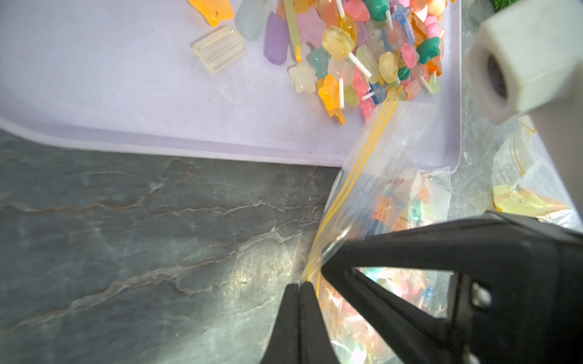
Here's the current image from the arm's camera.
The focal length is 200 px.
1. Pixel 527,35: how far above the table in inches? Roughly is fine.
approximately 4 in
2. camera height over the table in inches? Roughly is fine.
approximately 5 in
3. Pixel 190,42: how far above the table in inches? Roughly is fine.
approximately 0 in
